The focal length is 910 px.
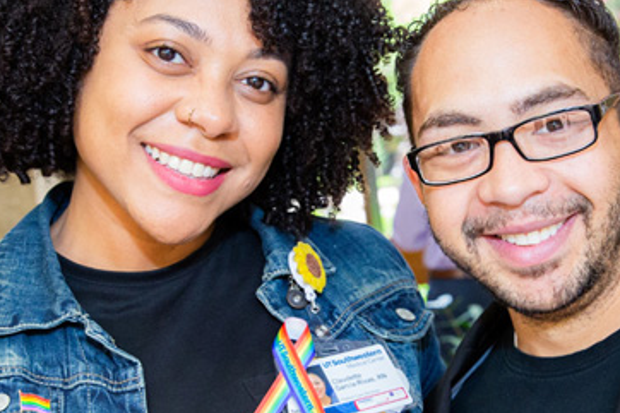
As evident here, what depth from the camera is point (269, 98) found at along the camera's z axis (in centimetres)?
161

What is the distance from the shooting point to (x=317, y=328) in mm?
1638

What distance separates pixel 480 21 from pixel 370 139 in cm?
53

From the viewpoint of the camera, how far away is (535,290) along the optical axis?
143 centimetres

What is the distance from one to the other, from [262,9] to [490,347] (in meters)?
0.73

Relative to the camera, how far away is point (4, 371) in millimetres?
1444

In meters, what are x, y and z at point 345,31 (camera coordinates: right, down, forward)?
(0.07, -0.34, 1.82)

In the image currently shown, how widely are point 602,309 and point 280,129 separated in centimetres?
63

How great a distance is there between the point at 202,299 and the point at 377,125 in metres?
0.64

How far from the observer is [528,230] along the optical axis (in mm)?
1437

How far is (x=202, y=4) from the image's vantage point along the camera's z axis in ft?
4.99

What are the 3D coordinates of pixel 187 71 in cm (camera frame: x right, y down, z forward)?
(-19, -21, 149)

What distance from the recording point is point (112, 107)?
150cm

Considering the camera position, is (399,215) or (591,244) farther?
(399,215)

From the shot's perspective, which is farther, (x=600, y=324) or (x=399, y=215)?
(x=399, y=215)

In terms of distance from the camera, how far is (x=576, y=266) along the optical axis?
142 cm

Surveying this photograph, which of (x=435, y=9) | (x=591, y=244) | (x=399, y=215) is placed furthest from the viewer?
(x=399, y=215)

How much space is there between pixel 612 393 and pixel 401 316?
457mm

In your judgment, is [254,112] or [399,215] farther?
[399,215]

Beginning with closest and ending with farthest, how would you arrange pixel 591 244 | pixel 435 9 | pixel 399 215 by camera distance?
pixel 591 244 < pixel 435 9 < pixel 399 215

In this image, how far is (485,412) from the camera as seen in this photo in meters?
1.57

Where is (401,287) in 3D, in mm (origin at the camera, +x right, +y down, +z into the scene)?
(178, 156, 1753)

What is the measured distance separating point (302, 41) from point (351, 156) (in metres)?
0.37
